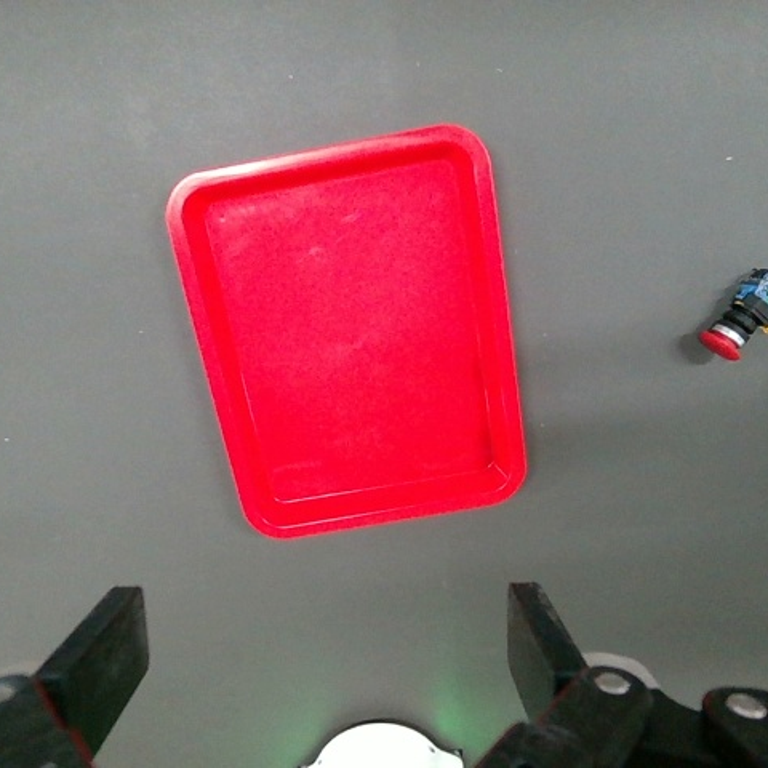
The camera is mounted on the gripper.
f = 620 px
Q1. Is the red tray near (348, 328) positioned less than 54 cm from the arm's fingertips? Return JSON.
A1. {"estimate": true}

